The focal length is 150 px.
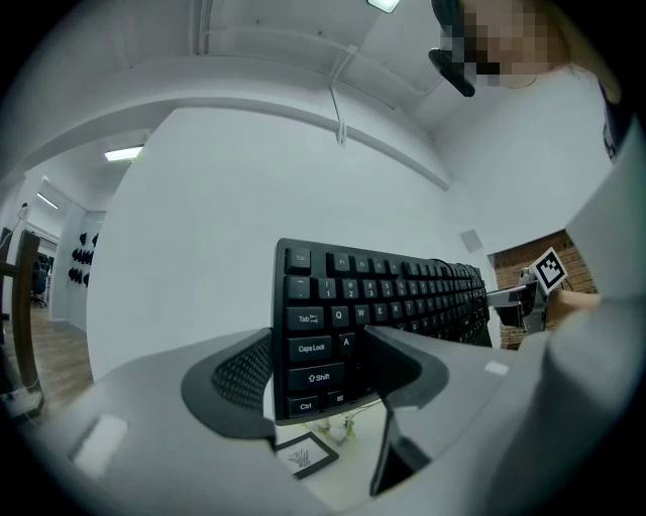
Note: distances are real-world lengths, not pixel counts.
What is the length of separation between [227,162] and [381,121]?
132.3 centimetres

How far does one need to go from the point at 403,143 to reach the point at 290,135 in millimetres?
1004

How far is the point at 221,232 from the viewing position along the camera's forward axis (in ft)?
1.445

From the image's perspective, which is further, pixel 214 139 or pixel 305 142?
pixel 305 142

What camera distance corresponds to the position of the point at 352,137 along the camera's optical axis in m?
0.850

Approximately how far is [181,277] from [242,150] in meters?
0.558

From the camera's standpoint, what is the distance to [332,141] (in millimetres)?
764

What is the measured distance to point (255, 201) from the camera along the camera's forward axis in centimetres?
50.9

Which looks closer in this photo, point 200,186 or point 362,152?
point 200,186

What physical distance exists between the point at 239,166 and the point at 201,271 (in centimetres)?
42.6

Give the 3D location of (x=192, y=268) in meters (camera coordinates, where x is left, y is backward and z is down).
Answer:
(0.390, -0.381, 0.038)

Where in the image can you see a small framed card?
(306,456)

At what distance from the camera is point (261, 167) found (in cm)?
55.2

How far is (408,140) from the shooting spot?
1117mm

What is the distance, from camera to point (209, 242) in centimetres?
41.9

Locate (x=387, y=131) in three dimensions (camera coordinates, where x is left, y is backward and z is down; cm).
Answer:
(-54.6, -99.5, -103.3)

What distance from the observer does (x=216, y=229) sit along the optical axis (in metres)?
0.435
